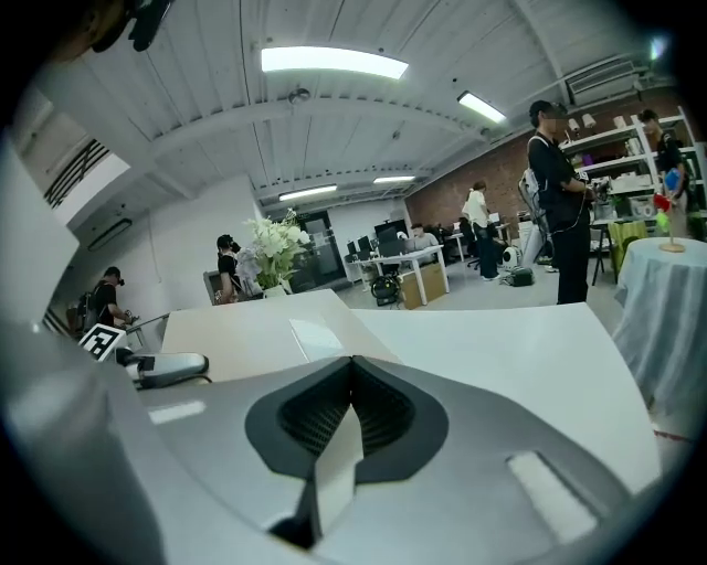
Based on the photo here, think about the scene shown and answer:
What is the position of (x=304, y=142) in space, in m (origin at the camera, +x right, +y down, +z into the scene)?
(-0.756, -2.019, 2.050)

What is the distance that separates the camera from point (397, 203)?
4838mm

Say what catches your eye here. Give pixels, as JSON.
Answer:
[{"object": "box", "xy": [255, 331]}]

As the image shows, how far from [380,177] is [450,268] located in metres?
2.59

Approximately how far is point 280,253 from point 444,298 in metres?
2.25

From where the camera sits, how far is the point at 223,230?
6.870ft

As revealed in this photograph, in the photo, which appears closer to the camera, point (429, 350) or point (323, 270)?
point (429, 350)

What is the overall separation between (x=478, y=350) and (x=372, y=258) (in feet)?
9.92

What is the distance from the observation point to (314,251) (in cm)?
432.6

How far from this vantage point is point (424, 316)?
0.46m

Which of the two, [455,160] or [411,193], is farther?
[411,193]

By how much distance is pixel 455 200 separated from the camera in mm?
3782

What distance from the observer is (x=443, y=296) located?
7.227ft

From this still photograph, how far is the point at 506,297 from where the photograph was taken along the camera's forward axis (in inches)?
59.85

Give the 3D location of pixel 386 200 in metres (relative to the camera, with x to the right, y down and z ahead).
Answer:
(0.946, -2.338, 4.750)

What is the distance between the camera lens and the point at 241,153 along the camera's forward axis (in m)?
1.74

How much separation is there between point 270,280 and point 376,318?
0.35m
